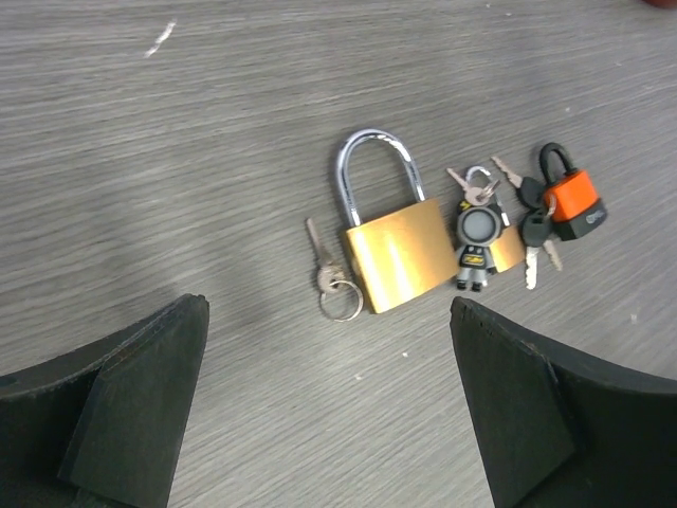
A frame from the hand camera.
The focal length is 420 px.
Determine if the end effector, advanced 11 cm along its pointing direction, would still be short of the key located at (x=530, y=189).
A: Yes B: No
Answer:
A
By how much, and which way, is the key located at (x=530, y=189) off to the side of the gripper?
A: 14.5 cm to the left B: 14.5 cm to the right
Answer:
B
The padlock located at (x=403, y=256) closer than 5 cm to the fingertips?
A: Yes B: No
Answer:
B
